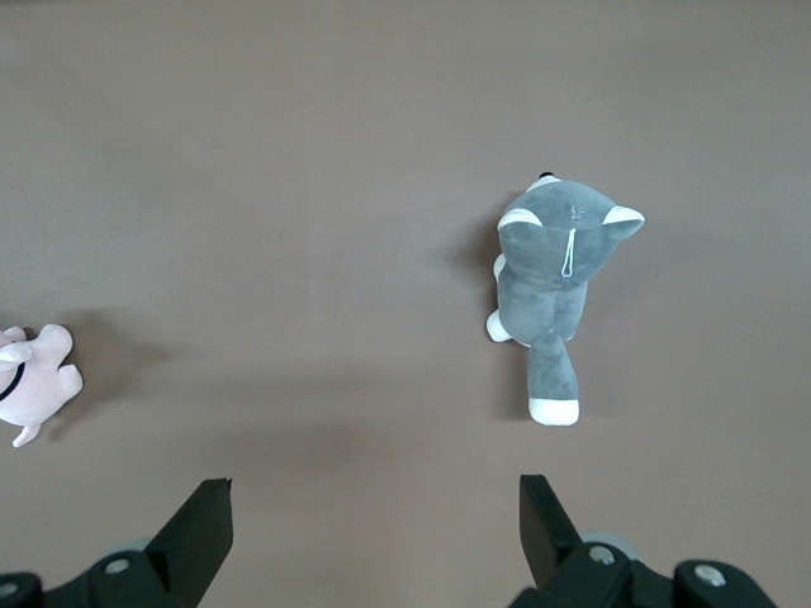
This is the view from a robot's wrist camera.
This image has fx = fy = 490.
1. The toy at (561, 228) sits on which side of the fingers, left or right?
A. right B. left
A
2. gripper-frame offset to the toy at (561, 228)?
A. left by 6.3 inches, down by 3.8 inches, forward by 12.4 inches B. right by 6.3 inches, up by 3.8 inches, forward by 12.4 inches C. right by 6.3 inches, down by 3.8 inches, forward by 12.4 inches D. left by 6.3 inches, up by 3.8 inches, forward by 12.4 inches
B
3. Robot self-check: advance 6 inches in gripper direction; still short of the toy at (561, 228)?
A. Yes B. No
A
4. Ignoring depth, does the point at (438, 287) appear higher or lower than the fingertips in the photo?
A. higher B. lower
A
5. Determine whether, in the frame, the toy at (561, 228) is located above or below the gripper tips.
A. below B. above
B
